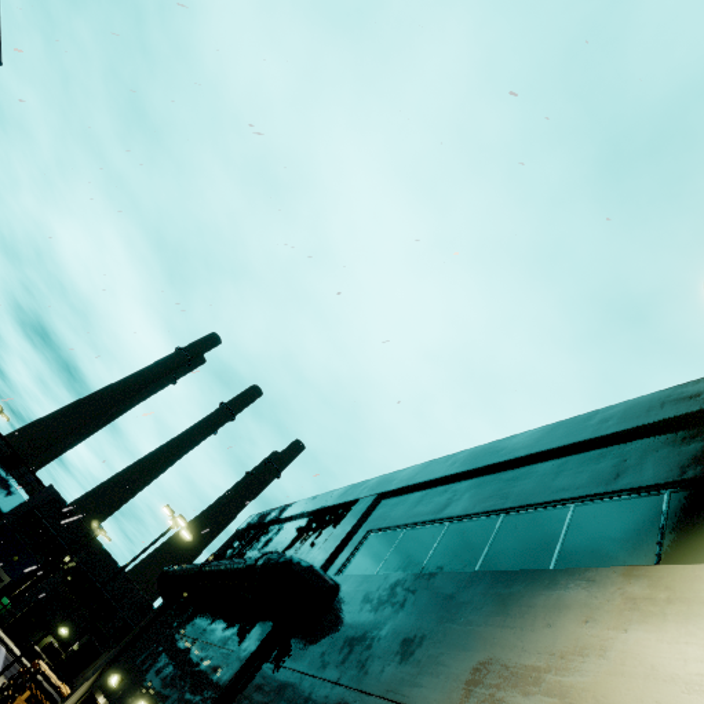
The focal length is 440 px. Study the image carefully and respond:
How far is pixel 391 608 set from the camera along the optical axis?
26.1ft

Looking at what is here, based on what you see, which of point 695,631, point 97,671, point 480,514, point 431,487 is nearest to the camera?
point 695,631

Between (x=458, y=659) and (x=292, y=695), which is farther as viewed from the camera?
(x=292, y=695)

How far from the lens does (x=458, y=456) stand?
37.0 ft

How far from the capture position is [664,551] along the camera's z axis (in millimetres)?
5314

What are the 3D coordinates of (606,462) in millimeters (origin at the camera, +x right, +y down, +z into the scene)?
(4447, 1936, 7403)

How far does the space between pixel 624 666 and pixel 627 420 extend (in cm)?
434

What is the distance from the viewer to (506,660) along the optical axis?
17.6 feet

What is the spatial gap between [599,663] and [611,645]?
0.23 metres

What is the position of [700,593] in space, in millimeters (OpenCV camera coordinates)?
(3717, 2576, 4457)

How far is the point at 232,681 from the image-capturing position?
9.22 metres

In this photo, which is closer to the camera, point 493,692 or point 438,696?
point 493,692

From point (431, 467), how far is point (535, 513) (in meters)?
4.23

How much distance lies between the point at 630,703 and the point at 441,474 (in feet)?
22.8

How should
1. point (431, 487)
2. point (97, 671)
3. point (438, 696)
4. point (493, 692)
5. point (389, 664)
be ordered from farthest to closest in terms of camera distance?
point (97, 671)
point (431, 487)
point (389, 664)
point (438, 696)
point (493, 692)

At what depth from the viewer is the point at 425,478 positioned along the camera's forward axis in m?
11.5

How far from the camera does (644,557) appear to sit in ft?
17.9

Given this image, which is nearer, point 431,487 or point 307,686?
point 307,686

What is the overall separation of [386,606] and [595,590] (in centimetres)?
407

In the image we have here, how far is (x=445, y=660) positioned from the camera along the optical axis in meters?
6.04

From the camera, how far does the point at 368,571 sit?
396 inches

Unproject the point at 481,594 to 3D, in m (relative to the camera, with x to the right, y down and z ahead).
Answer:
(2.03, 3.79, 6.69)

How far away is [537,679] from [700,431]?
14.5ft
